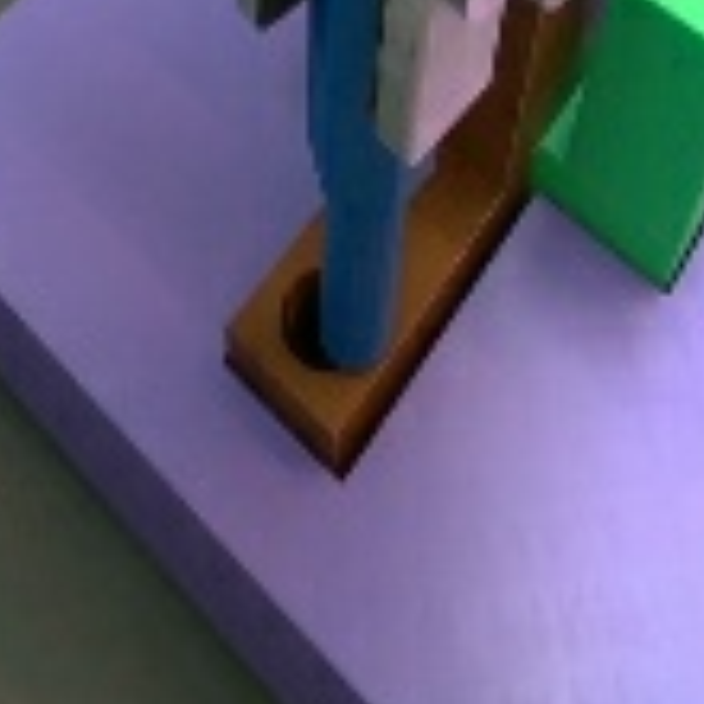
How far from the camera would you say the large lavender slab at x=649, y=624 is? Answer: About 20.2 centimetres from the camera.
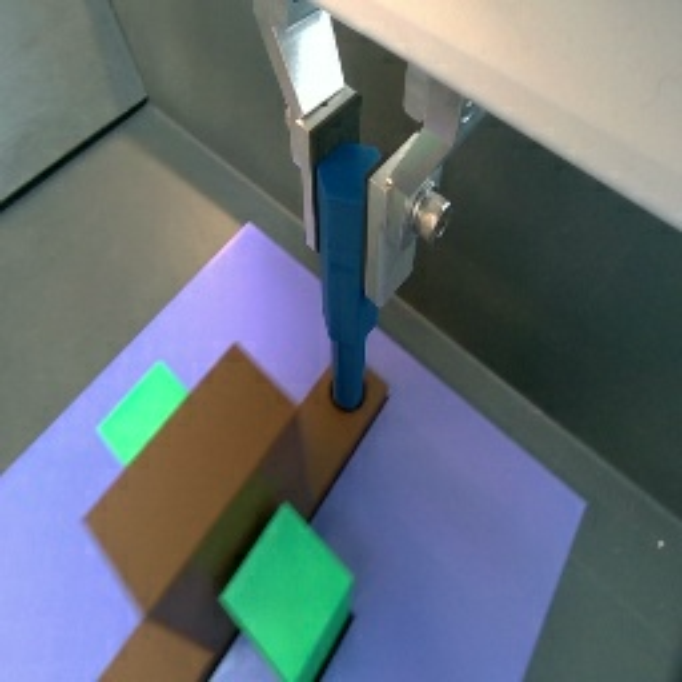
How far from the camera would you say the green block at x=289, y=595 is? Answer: About 13.1 centimetres from the camera.
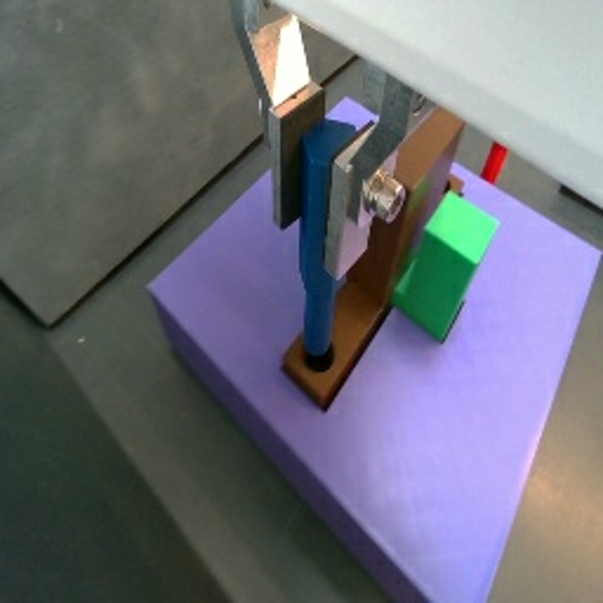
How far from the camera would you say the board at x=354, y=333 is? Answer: About 22.0 centimetres from the camera.
